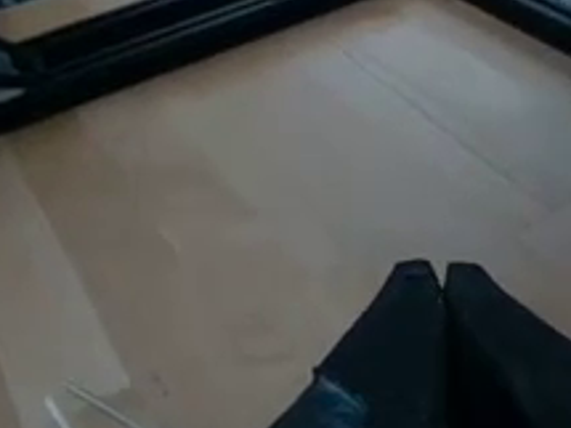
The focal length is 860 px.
| depth of the point at column 280, row 214 | 417 mm |
| the point at column 282, row 49 farther than the point at column 407, row 309 by | 458 mm |
| distance from the point at column 407, row 309 to the point at column 62, row 123 | 453 mm |
| the point at column 62, row 123 distance to camera | 515 mm |
| est. distance the point at column 280, row 214 to the point at column 349, row 264 | 52 mm |
| the point at column 349, row 264 camera range | 381 mm |
| the point at column 535, row 208/the point at column 280, row 110 farther from lens | The point at column 280, row 110 |
